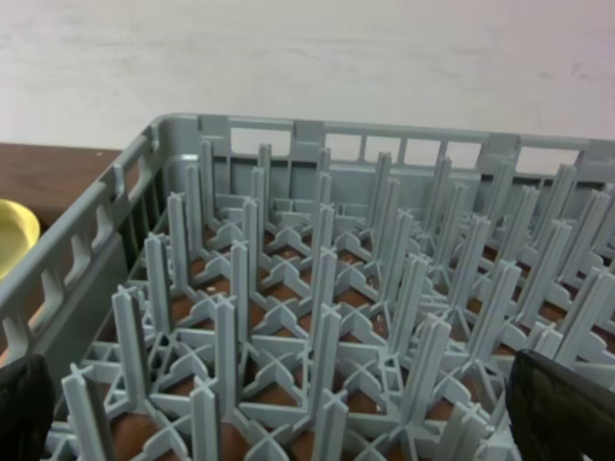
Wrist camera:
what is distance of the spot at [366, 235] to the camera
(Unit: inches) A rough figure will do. roughly 18 in
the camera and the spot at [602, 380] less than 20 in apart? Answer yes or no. yes
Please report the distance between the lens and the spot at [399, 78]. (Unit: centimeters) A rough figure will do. roughly 56 cm
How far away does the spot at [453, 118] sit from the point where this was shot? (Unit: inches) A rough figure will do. roughly 23 in
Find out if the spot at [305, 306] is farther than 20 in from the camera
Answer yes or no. no
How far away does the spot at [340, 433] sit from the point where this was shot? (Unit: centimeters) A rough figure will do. roughly 21 cm
